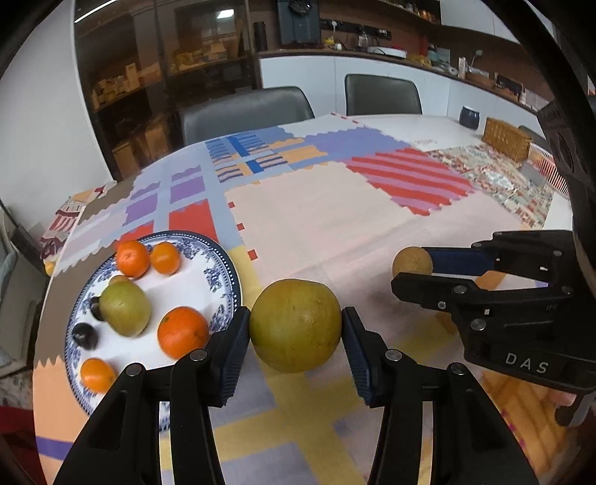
> Does the width of the large yellow-green fruit seen at [294, 325] exceed 2.2 inches? Yes or no?
no
> How far away does the blue-patterned plate seen at [205, 283] sit from the point where this was shot, in inches?
The blue-patterned plate seen at [205, 283] sits about 7.5 inches away.
> Which has the larger distance to the camera, the green fruit seen at [125, 307] or the large yellow-green fruit seen at [294, 325]?
That's the green fruit.
> Please determine how far apart the blue-patterned plate seen at [205, 283] and the large yellow-green fruit seen at [294, 325] are. (Unit: inches)
~4.8 inches
